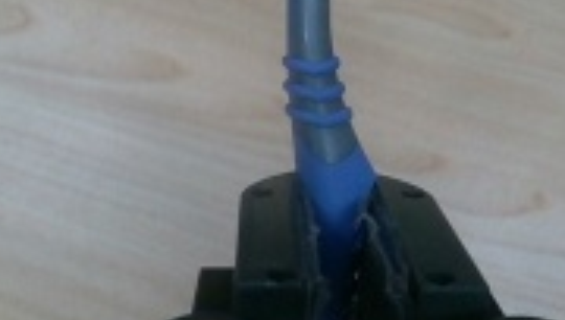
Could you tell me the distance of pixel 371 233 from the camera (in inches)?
3.68

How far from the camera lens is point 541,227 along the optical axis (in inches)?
8.07

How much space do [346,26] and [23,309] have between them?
5.24 inches

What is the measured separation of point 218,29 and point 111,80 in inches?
1.51

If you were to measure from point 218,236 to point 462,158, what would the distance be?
0.080 meters

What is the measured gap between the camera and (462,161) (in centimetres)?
21.1

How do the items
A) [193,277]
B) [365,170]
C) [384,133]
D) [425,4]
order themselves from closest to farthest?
1. [365,170]
2. [193,277]
3. [384,133]
4. [425,4]

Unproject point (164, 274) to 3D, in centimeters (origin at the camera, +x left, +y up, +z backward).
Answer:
(3.2, -3.1, -18.2)

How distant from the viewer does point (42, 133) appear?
0.640ft

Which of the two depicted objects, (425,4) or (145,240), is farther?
(425,4)

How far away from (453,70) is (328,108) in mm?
142

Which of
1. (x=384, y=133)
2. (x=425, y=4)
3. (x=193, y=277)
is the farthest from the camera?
(x=425, y=4)

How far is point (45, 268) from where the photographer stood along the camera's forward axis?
0.177 m

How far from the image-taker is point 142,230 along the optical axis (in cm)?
18.6

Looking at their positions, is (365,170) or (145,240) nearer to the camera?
(365,170)

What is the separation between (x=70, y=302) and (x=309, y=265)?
0.112 metres

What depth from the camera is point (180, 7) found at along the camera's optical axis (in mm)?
222

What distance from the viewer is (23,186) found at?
0.187 metres

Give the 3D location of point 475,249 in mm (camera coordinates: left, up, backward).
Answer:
(-56, -26, -198)

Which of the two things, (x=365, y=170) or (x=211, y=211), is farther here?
(x=211, y=211)

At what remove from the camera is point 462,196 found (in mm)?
206

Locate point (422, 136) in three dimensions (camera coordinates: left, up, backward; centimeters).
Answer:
(-4.3, 0.7, -21.3)

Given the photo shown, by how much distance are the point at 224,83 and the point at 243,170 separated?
3.0 centimetres
